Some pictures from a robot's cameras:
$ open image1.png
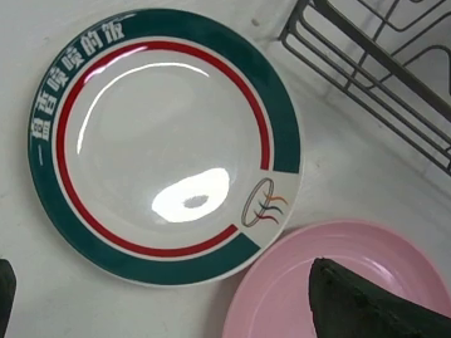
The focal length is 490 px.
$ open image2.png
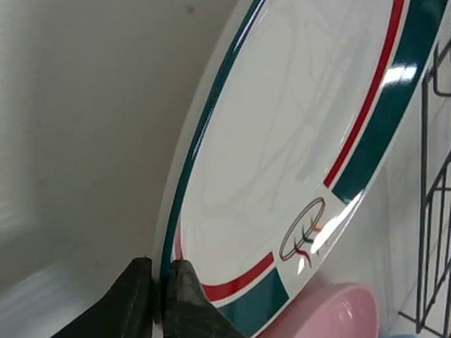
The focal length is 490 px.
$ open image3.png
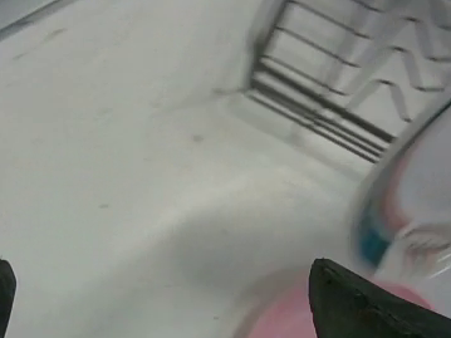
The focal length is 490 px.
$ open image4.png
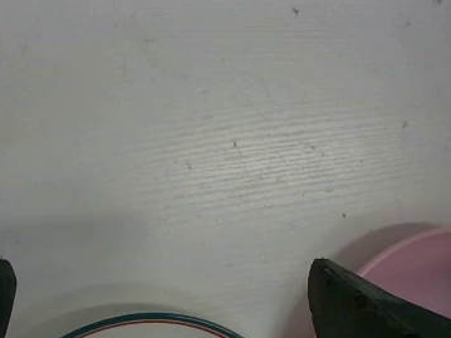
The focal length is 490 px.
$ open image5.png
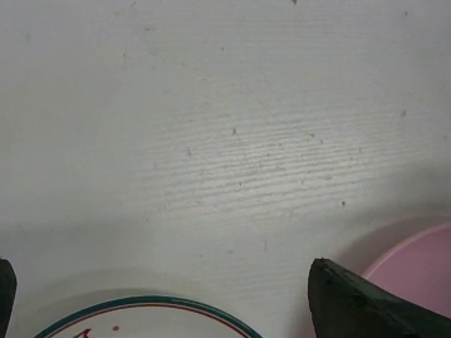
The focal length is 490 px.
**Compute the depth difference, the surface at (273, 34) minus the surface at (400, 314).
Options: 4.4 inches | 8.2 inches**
8.2 inches

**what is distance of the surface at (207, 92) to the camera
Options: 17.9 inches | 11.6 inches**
11.6 inches

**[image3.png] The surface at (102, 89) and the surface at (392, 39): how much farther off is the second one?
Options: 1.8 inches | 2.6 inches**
2.6 inches

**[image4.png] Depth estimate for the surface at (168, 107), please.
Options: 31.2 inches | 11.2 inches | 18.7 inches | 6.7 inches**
11.2 inches

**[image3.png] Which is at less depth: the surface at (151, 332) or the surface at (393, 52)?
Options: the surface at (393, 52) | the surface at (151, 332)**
the surface at (151, 332)

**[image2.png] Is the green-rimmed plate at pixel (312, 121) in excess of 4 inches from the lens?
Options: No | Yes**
Yes

